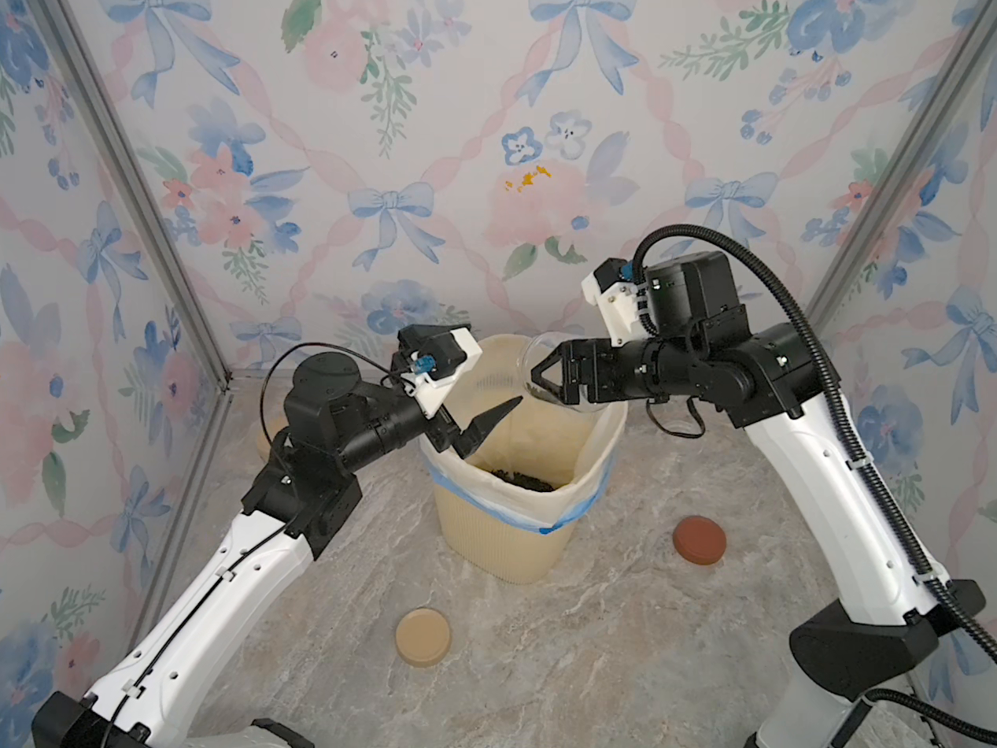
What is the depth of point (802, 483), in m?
0.468
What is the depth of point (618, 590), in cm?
94.0
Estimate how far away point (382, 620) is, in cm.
90.7
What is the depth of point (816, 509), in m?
0.465
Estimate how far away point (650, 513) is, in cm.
102.6
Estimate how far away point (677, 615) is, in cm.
91.5
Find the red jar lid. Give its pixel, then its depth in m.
(702, 541), 0.976 m
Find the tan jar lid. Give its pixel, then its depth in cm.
(424, 638), 86.7 cm
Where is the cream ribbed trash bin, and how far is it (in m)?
(511, 557), 0.968 m
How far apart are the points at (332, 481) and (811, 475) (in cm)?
40.6
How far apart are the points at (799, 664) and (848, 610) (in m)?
0.086
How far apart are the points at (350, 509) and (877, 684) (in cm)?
45.3
